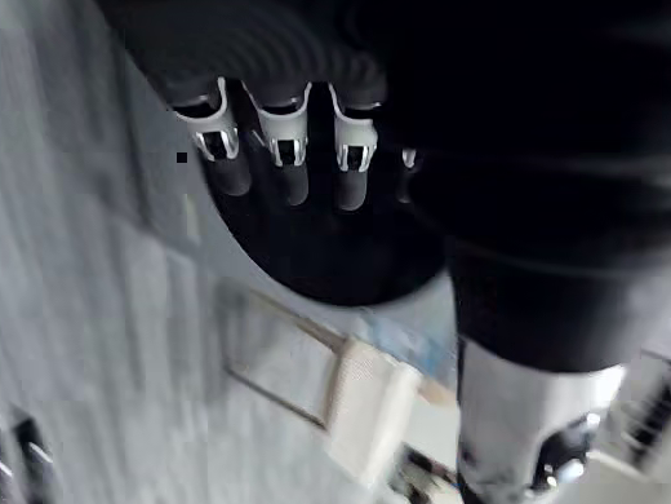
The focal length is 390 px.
depth to pixel <294, 47>:
3in
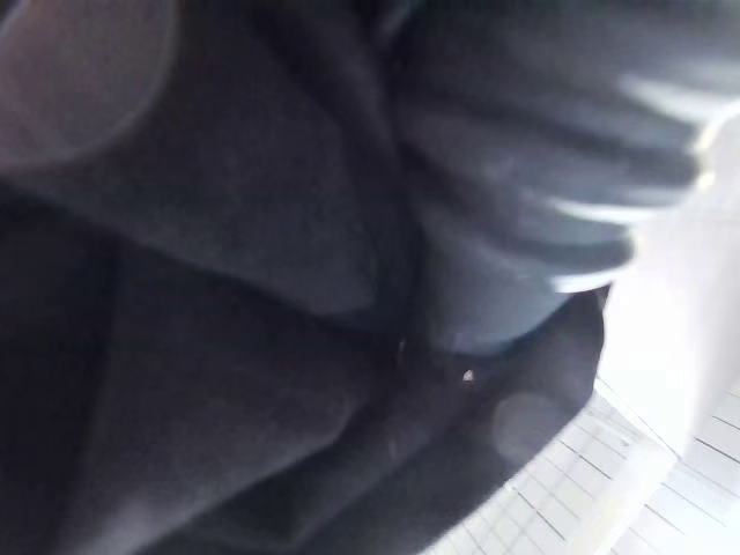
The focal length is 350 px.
depth to pixel <26, 389>:
2in
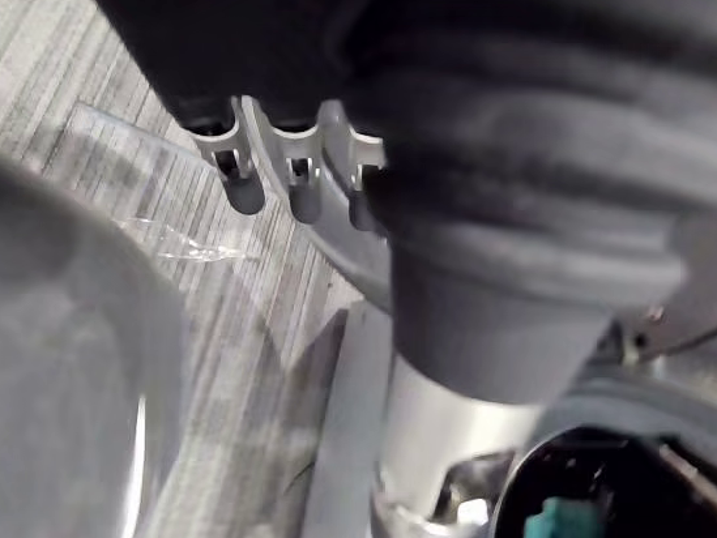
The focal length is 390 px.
depth to pixel <86, 67>:
21in
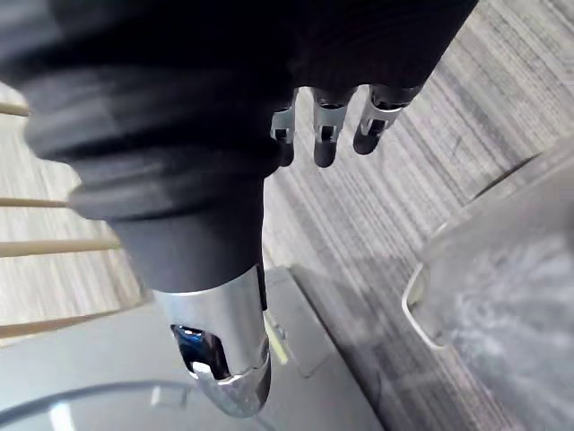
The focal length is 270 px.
depth to pixel <498, 360>:
14in
